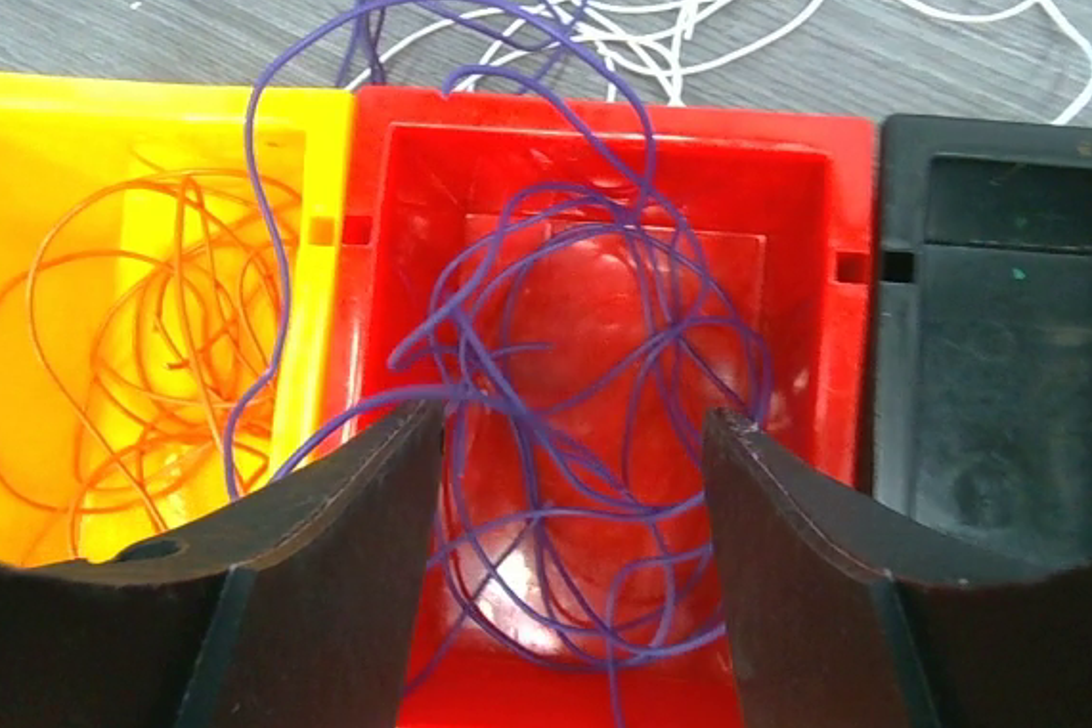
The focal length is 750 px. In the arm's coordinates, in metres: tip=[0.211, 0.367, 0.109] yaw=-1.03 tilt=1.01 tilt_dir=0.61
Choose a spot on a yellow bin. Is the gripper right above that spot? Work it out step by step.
Yellow bin: at (58, 492)
Where the gripper would land: (603, 432)
Error right in the image ≈ -0.170 m
Error up in the image ≈ -0.021 m
Image right, in the arm's axes = (cos(yaw), sin(yaw)) = (cos(-1.03), sin(-1.03)) = (0.515, -0.857)
Image up, in the arm's axes = (-sin(yaw), cos(yaw)) = (0.857, 0.515)
Move = error right × image right + error up × image up = -0.170 × (0.515, -0.857) + (-0.021) × (0.857, 0.515) = (-0.106, 0.135) m
Target = tip + move = (0.211, 0.367) + (-0.106, 0.135) = (0.105, 0.502) m
Distance to move = √((-0.106)² + 0.135²) = 0.172 m
Lined up (within 0.02 m)? 0.172 ≥ 0.02, so no
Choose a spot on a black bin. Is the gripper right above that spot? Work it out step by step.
Black bin: at (1031, 377)
Where the gripper would land: (603, 432)
Error right in the image ≈ 0.133 m
Error up in the image ≈ 0.018 m
Image right, in the arm's axes = (cos(yaw), sin(yaw)) = (cos(-1.03), sin(-1.03)) = (0.515, -0.857)
Image up, in the arm's axes = (-sin(yaw), cos(yaw)) = (0.857, 0.515)
Move = error right × image right + error up × image up = 0.133 × (0.515, -0.857) + 0.018 × (0.857, 0.515) = (0.084, -0.105) m
Target = tip + move = (0.211, 0.367) + (0.084, -0.105) = (0.295, 0.262) m
Distance to move = √(0.084² + (-0.105)²) = 0.134 m
Lined up (within 0.02 m)? 0.134 ≥ 0.02, so no
